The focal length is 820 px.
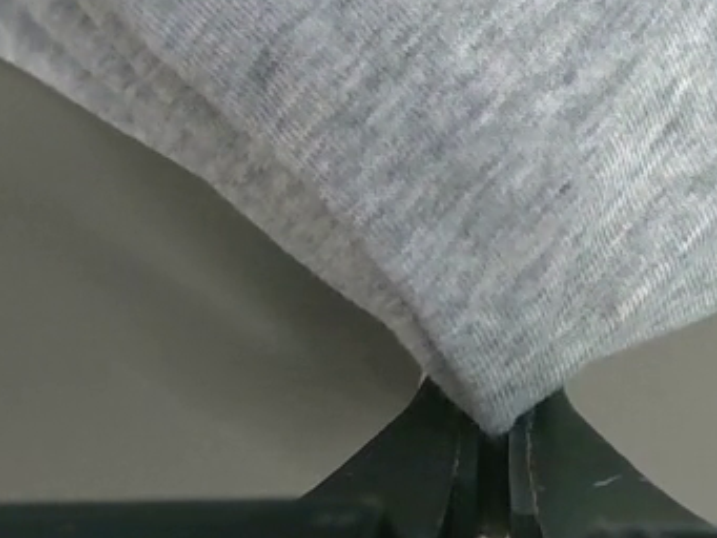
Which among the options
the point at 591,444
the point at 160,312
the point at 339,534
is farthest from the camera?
the point at 160,312

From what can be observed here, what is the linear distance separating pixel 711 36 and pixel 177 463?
0.117m

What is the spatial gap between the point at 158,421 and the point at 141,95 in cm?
5.7

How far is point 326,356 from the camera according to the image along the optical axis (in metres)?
0.150

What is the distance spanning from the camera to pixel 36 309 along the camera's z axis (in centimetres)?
14.6

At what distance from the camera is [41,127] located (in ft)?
0.454

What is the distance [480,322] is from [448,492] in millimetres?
47

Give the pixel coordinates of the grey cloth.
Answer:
[501,87]

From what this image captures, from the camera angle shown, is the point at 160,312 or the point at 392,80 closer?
the point at 392,80

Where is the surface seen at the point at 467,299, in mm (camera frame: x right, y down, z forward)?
(17, 5, 126)

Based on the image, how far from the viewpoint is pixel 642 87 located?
12.4 centimetres

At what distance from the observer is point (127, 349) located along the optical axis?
0.148 meters

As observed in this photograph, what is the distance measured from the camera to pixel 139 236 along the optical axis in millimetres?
143

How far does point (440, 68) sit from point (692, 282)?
0.054 m

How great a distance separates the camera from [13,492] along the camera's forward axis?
154 mm

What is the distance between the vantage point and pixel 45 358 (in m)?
0.148

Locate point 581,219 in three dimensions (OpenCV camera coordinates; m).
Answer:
(0.035, -0.008, 0.126)
